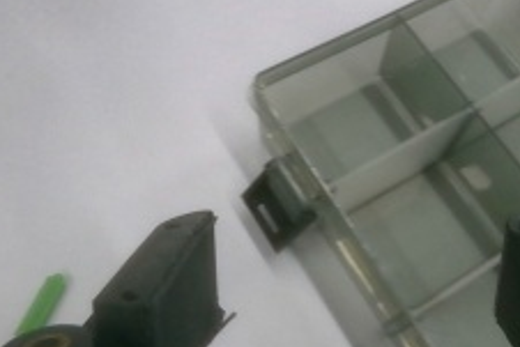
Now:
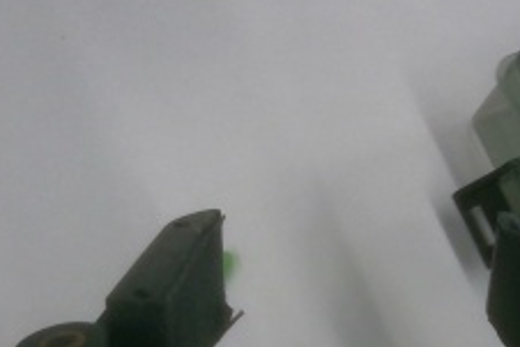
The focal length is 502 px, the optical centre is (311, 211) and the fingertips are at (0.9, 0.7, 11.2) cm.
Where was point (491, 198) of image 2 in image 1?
[267, 196]
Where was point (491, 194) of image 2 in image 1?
[266, 192]
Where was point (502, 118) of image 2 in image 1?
[263, 130]
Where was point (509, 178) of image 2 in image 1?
[274, 178]
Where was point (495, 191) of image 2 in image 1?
[268, 190]
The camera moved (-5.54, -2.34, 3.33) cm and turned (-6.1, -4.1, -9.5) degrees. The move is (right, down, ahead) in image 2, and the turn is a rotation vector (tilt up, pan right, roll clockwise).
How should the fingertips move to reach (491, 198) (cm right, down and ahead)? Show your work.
In image 1: (267, 196)
Lens distortion: small
Without the rotation = (267, 196) rotated by (6.1, 4.1, 9.5) degrees = (310, 138)
Shift in x = 310 - 491 = -181 px
Pixels from centre = 310 - 311 = -1 px
Depth = (focal length * move right - pixels from centre * move ahead) / shift = (502 * (-5.54) - (-1) * 3.33) / (-181) = (-2781.08 - (-3.33)) / (-181) = -2777.75 / (-181) = 15.3 cm
Right of the camera = (x - centre x) * depth / focal length = (491 - 311) * 15.3 / 502 = 5.5 cm
Down from the camera = (y - centre y) * depth / focal length = (198 - 211) * 15.3 / 502 = -0.4 cm
From the fingertips = (right, down, depth) - fingertips = (5.5, -0.4, 15.3) - (0.9, 0.7, 11.2) = (4.6, -1.1, 4.1) cm
Between the fingers? no
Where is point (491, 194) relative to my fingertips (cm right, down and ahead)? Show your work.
In image 1: (266, 192)
Lens distortion: small
Without the rotation = (266, 192) rotated by (6.1, 4.1, 9.5) degrees = (310, 134)
Shift in x = 310 - 491 = -181 px
Pixels from centre = 310 - 311 = -1 px
Depth = (focal length * move right - pixels from centre * move ahead) / shift = (502 * (-5.54) - (-1) * 3.33) / (-181) = (-2781.08 - (-3.33)) / (-181) = -2777.75 / (-181) = 15.3 cm
Right of the camera = (x - centre x) * depth / focal length = (491 - 311) * 15.3 / 502 = 5.5 cm
Down from the camera = (y - centre y) * depth / focal length = (194 - 211) * 15.3 / 502 = -0.5 cm
From the fingertips = (right, down, depth) - fingertips = (5.5, -0.5, 15.3) - (0.9, 0.7, 11.2) = (4.6, -1.2, 4.1) cm
Between the fingers? no
